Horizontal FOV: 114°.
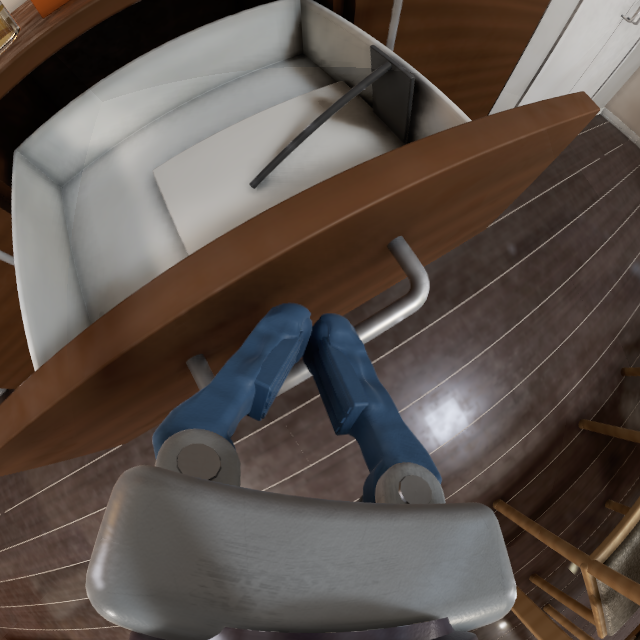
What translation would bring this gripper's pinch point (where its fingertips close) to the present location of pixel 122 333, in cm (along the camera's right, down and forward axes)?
(-6.4, 0.1, -2.5)

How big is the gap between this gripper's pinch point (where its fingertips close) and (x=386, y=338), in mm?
751

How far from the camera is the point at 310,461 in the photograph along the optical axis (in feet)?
2.603

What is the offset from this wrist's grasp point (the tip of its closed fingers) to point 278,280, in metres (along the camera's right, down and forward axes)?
(-0.011, -0.019, 0.000)

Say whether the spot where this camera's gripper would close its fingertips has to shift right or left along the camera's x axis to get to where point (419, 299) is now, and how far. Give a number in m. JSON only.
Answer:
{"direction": "right", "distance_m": 0.054}

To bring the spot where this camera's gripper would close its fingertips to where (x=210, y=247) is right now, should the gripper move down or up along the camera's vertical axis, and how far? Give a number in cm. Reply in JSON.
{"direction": "up", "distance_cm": 2.9}

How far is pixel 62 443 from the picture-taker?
0.144m

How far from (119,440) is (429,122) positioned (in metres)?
0.422

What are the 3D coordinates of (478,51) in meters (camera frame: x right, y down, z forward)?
(0.294, -0.498, 0.400)

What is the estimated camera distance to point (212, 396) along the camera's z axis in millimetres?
75

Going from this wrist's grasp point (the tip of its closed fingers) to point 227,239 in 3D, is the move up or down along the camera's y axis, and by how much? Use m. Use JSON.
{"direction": "up", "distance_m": 0.031}

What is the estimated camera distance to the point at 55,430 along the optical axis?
0.118 meters

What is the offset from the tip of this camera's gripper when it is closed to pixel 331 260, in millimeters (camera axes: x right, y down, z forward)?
(10, -30, 14)

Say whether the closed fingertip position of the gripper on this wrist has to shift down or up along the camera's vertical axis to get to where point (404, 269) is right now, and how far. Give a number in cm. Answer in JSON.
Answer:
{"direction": "up", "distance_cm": 3.0}

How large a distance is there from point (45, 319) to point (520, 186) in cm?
42.3

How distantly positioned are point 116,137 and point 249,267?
40.8 centimetres

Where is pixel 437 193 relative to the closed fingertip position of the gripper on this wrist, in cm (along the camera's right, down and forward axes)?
(5.7, -6.0, 0.5)

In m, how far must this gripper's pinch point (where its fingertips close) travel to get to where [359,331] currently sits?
0.037

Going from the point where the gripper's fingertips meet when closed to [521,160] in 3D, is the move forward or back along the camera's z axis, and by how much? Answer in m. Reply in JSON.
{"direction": "forward", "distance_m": 0.023}

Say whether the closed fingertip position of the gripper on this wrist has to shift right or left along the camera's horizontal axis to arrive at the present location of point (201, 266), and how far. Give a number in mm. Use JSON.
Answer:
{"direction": "left", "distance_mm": 35}
